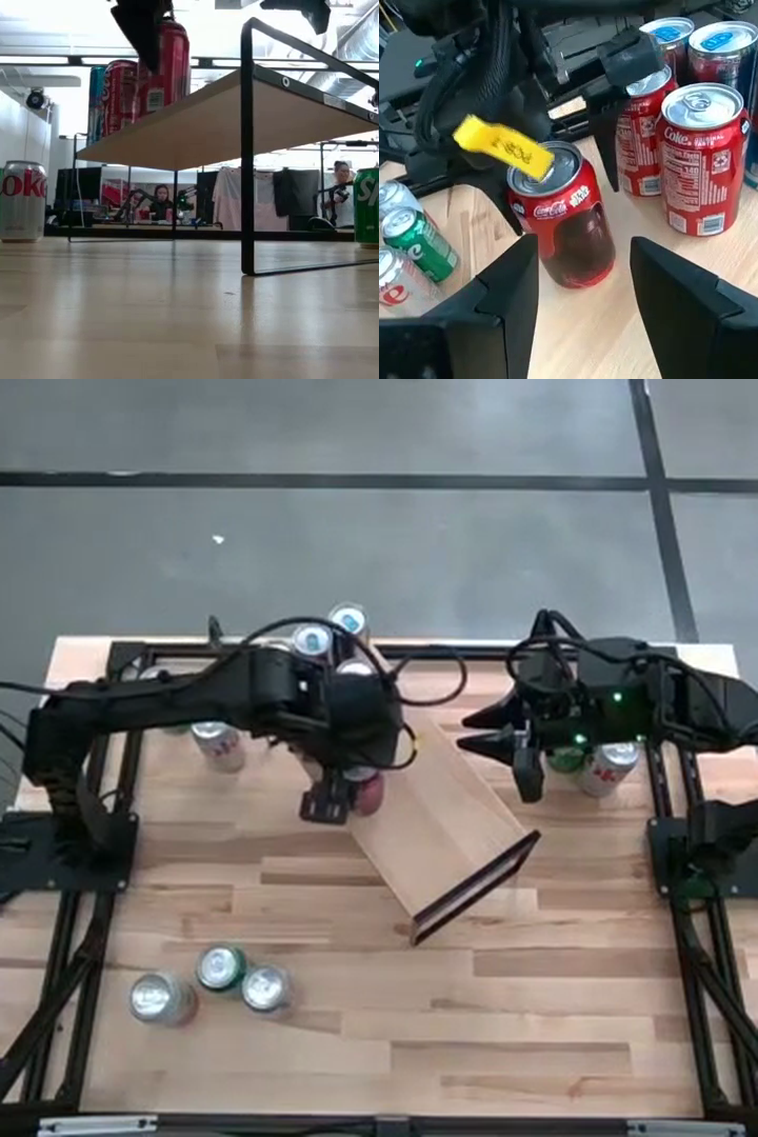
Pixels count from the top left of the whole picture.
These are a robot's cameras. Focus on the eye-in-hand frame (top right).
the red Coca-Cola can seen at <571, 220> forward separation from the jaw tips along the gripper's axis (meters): 0.12
